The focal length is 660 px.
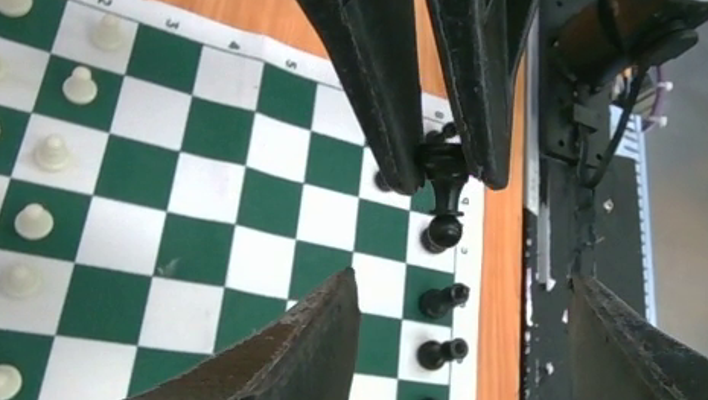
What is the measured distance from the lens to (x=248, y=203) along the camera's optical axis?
404 mm

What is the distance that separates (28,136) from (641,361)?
1.161ft

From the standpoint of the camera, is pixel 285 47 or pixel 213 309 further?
pixel 285 47

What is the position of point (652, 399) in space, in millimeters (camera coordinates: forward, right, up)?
(76, 36, -25)

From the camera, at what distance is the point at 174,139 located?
39.9cm

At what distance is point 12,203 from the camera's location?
0.358 m

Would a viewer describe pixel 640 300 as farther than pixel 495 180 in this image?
Yes

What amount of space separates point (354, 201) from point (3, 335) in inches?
7.79

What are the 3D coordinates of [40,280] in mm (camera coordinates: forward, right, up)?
(349, -150, -40)

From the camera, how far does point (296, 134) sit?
431mm

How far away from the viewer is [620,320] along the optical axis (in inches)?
4.18

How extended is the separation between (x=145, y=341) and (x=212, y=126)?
0.129 m

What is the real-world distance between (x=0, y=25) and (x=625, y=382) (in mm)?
389

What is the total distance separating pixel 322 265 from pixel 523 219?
0.167 m

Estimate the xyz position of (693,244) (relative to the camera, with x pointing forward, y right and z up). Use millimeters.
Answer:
(549, 303, -40)

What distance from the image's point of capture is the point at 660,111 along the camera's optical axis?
57.9 centimetres

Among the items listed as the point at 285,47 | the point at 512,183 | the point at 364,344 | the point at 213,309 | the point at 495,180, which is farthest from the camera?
the point at 512,183

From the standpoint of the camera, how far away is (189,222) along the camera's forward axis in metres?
0.387

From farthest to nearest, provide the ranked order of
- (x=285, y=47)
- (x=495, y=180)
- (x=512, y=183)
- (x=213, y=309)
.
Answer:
1. (x=512, y=183)
2. (x=285, y=47)
3. (x=213, y=309)
4. (x=495, y=180)

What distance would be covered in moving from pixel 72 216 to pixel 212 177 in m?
0.074

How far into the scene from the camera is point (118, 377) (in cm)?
34.9

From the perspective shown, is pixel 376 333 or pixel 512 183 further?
pixel 512 183

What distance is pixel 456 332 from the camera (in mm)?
430
